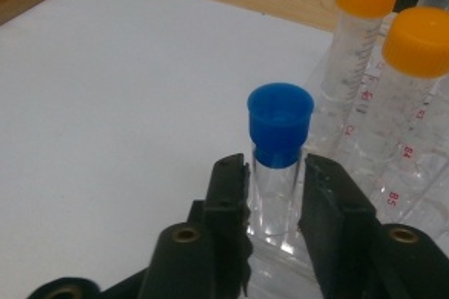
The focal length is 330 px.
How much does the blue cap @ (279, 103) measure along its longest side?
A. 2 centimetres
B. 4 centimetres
A
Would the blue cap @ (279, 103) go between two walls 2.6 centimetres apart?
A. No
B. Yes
B
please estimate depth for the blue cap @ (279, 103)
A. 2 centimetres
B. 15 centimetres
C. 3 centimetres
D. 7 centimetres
D
